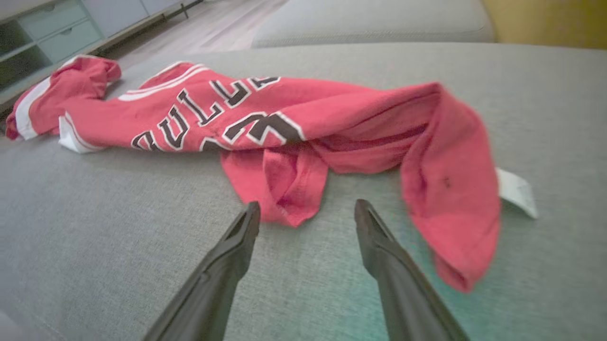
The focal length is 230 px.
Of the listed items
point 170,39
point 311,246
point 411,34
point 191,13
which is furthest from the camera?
point 191,13

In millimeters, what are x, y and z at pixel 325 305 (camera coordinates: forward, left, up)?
(133, -12, -67)

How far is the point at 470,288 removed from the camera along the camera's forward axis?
0.356 feet

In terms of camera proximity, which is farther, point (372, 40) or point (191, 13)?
point (191, 13)

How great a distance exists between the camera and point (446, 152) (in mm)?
132

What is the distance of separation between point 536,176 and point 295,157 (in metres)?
0.166

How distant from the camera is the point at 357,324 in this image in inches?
4.92

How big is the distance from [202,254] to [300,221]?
75mm

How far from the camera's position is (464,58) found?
0.262m

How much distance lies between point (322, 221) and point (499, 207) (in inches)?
3.97

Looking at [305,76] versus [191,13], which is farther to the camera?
[191,13]

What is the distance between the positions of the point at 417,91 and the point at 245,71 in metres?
0.272

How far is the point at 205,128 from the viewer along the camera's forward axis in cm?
20.0

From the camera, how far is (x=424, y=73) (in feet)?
0.811

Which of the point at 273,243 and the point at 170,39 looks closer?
the point at 273,243

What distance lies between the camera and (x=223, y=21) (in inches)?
82.16

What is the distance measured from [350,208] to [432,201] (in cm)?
5.1

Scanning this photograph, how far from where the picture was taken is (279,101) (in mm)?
193

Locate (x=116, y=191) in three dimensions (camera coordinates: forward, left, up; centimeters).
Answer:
(22.1, 18.1, -0.2)

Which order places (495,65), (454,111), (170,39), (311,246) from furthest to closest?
(170,39)
(495,65)
(311,246)
(454,111)

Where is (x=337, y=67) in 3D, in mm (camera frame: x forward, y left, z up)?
(289, -42, 152)

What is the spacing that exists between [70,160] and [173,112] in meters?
0.162

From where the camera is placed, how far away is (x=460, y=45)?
0.954ft
